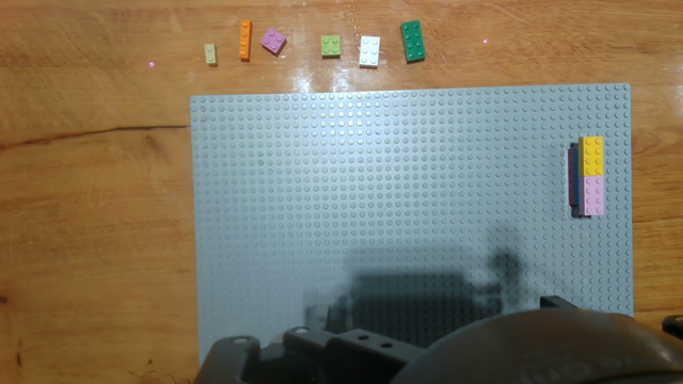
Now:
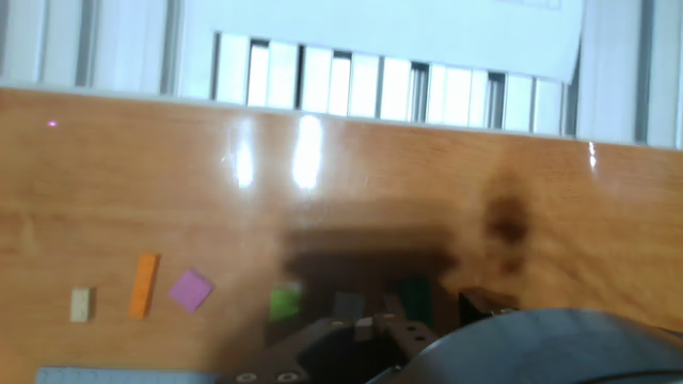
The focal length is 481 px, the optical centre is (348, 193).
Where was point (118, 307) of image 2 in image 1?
[231, 60]
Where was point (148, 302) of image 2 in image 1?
[248, 53]
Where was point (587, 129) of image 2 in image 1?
out of view
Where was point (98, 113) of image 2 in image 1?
out of view
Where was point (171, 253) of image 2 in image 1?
[258, 24]
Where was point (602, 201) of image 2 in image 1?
out of view
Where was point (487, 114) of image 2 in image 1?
out of view
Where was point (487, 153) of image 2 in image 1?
out of view
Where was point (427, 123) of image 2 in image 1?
out of view
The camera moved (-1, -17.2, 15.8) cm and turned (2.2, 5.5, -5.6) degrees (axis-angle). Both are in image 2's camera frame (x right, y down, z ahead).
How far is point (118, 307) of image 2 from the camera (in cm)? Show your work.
In image 1: (231, 60)
Lens distortion: small
Corrected for the turn = (231, 60) rotated by (-2.2, -5.5, 5.6) degrees = (195, 63)
Shift in y = 63 − 307 = -244 px
Pixels from centre = 63 − 193 = -130 px
Depth = (focal length × move down − pixels from centre × move ahead) / shift = (481 × (-17.2) − (-130) × 15.8) / (-244) = (-8273.2 − (-2054)) / (-244) = -6219.2 / (-244) = 25.5 cm
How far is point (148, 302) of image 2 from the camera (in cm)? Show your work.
In image 1: (248, 53)
Lens distortion: small
Corrected for the turn = (248, 53) rotated by (-2.2, -5.5, 5.6) degrees = (214, 58)
Shift in y = 58 − 302 = -244 px
Pixels from centre = 58 − 193 = -135 px
Depth = (focal length × move down − pixels from centre × move ahead) / shift = (481 × (-17.2) − (-135) × 15.8) / (-244) = (-8273.2 − (-2133)) / (-244) = -6140.2 / (-244) = 25.2 cm
